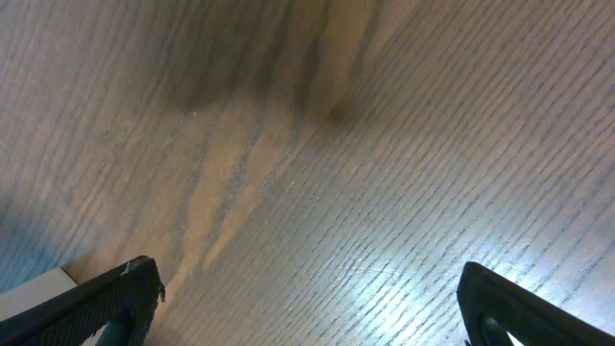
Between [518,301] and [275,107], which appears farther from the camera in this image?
[275,107]

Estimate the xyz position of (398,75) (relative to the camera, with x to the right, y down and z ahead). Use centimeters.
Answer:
(4.7, -4.9, 15.8)

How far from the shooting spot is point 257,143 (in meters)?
0.176

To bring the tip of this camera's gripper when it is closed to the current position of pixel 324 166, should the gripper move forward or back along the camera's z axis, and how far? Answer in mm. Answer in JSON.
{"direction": "forward", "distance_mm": 77}

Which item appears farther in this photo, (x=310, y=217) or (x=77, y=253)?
(x=77, y=253)

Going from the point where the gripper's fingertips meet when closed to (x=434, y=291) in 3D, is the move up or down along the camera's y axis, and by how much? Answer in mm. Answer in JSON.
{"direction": "down", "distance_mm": 32}

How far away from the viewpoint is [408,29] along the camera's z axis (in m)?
0.153

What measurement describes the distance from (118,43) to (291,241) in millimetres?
154

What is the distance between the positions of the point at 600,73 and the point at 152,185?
0.792 feet

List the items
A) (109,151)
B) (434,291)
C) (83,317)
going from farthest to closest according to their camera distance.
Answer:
(109,151), (434,291), (83,317)

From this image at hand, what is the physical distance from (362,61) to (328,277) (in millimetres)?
121

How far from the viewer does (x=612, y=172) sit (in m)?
0.148

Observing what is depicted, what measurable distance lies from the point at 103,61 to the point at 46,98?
4.8 cm

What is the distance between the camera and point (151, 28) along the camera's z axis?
17.6 centimetres

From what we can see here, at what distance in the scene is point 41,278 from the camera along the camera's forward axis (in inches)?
7.92

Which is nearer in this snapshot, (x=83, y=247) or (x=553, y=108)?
(x=553, y=108)

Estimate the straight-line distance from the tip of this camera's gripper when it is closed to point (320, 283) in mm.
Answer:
93

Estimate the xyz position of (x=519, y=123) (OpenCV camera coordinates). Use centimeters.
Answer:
(10.5, -2.4, 15.2)

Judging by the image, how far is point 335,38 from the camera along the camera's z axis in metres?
0.160

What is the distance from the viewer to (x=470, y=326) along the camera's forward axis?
0.088 meters

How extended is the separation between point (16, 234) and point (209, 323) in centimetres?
15.1

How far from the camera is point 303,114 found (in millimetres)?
169

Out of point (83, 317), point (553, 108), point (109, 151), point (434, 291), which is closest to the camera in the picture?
point (83, 317)

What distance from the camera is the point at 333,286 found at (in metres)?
0.182

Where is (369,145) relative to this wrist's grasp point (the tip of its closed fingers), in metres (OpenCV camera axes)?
(0.035, -0.049, 0.071)

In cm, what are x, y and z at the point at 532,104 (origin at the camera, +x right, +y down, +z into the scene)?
(11.0, -3.3, 14.9)
